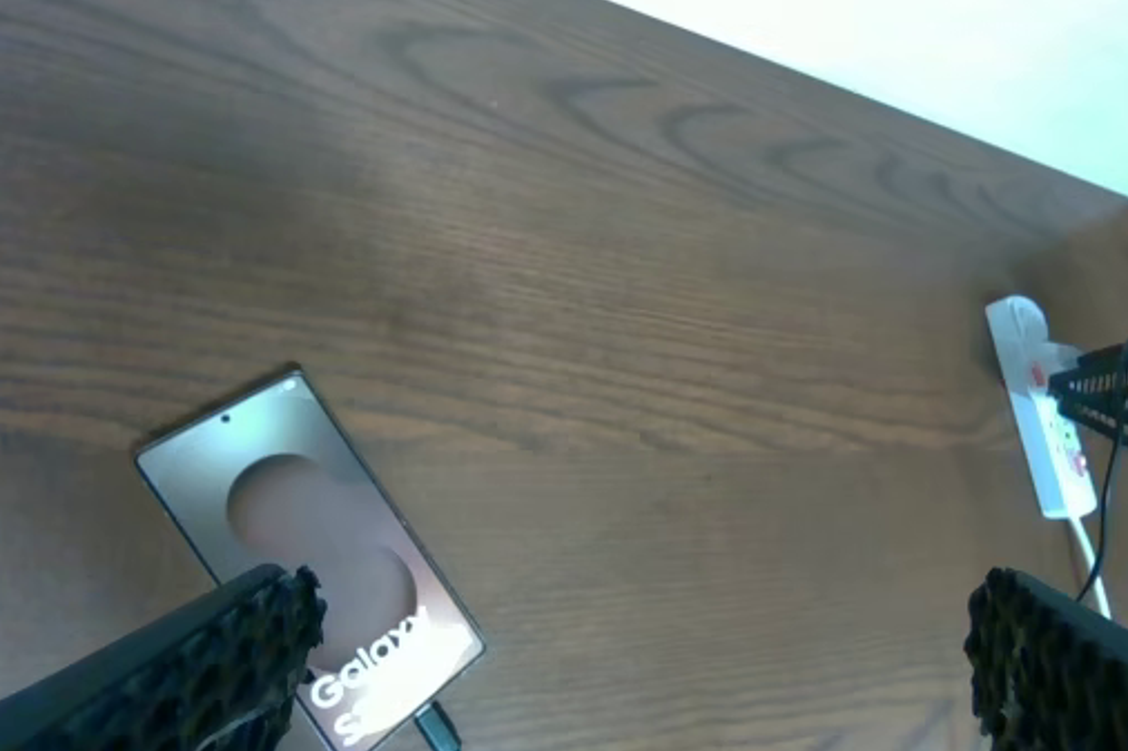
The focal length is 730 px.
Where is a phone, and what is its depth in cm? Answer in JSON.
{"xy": [255, 473], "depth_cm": 31.9}
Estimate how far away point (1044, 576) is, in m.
0.617
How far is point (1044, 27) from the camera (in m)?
0.651
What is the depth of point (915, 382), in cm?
60.7
